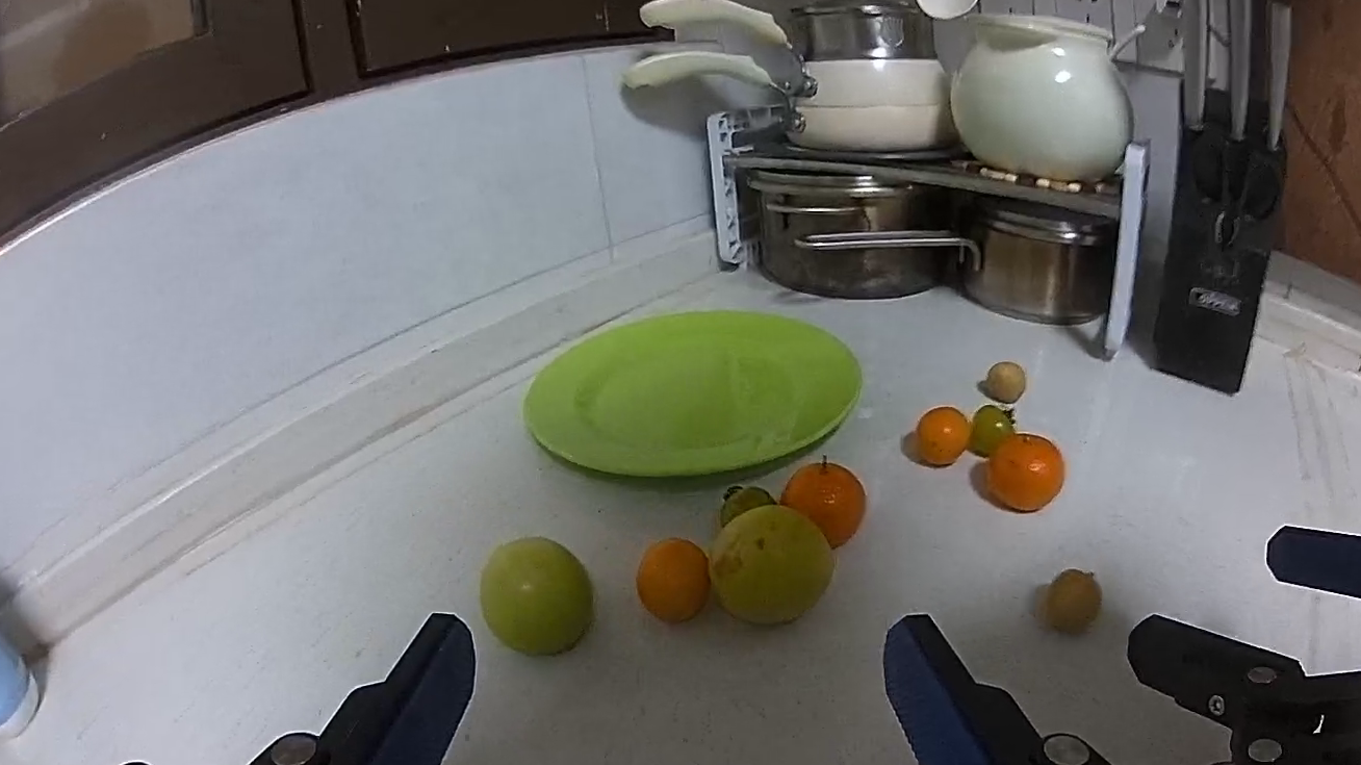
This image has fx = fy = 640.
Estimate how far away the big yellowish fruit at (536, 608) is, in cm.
27.1
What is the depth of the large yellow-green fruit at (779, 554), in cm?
25.7
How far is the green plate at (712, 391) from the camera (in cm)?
42.3
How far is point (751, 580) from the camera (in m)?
0.243
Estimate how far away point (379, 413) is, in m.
0.447
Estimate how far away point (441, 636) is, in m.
0.096
